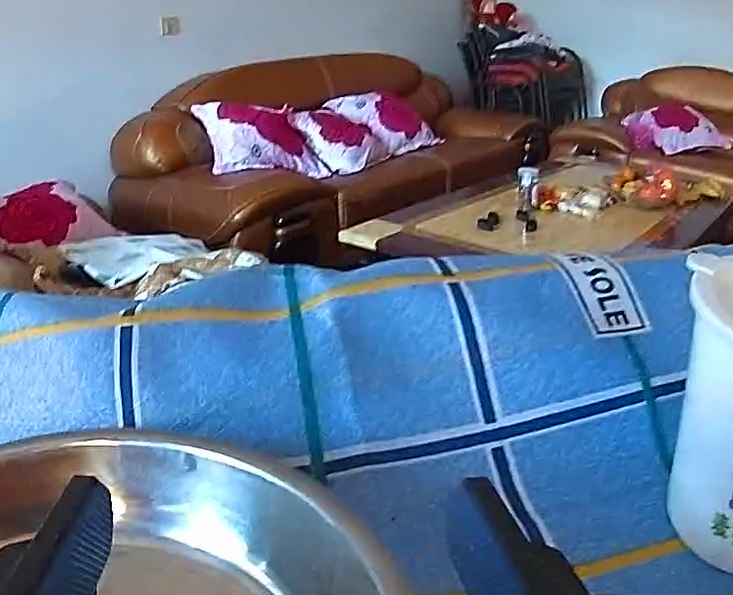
In this image, the depth of point x=612, y=431 is roughly 0.26 meters.
distance from point x=668, y=138 to point x=193, y=178 is roughly 2.33 meters
The 3D distance between point x=321, y=39 and point x=127, y=471 comes to 3.34 meters.
The estimated depth of point x=697, y=81 from the camera is 3.04 meters.
